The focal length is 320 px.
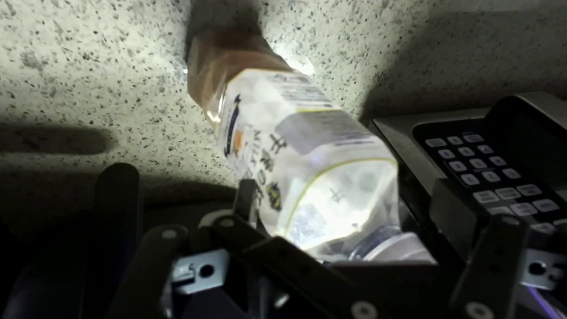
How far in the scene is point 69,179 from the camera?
29.8cm

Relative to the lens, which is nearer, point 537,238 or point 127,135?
point 537,238

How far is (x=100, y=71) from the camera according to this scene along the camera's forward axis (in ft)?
0.798

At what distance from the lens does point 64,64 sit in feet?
0.768

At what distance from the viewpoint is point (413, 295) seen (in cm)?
8.4

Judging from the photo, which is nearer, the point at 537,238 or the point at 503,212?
the point at 537,238

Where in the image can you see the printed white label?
[306, 115]

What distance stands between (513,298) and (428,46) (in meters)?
0.274

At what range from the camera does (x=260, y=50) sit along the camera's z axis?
21.7cm

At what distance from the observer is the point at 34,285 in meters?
0.276

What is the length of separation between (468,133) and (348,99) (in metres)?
0.110

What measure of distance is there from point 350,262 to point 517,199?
0.627 ft

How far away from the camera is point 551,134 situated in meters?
0.241

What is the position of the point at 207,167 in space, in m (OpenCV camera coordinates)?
(-0.079, 0.007, 0.329)

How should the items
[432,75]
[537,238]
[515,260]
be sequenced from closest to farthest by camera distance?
1. [515,260]
2. [537,238]
3. [432,75]

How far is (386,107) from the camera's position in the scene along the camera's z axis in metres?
0.335

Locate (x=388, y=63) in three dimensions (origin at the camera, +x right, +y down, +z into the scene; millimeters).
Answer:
(95, -89, 300)

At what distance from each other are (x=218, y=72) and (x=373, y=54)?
154mm
